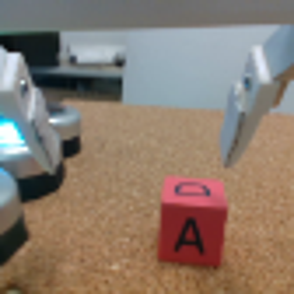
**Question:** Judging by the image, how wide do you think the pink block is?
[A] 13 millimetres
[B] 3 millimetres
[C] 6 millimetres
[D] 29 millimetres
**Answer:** D

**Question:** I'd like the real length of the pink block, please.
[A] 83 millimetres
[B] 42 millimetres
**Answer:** B

